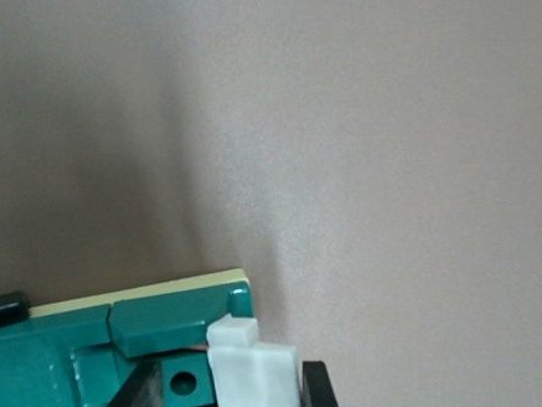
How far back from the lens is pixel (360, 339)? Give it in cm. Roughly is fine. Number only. 22
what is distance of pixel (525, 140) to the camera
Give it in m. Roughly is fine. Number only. 0.23
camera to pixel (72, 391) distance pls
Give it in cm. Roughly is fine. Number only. 17
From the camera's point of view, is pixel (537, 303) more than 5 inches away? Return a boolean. True
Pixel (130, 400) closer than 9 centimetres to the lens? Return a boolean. False
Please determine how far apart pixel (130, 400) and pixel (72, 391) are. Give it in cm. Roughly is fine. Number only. 5
